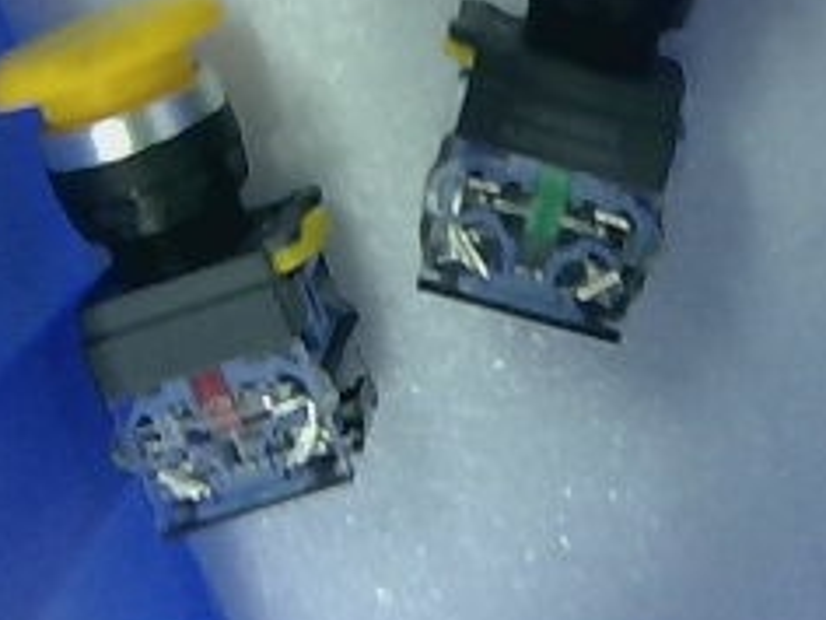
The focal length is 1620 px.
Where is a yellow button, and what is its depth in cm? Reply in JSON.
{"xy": [106, 64], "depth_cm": 23.5}
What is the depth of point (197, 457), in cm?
25.4
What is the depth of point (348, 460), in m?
0.256
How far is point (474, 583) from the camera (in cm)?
28.6
